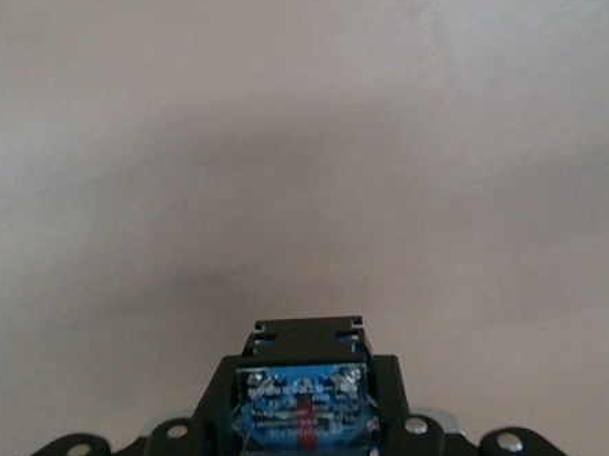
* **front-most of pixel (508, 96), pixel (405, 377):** pixel (508, 96)
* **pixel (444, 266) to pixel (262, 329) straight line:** 15.8 centimetres
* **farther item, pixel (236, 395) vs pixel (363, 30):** pixel (363, 30)
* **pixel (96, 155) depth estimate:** 28.9 centimetres
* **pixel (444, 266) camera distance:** 29.0 centimetres
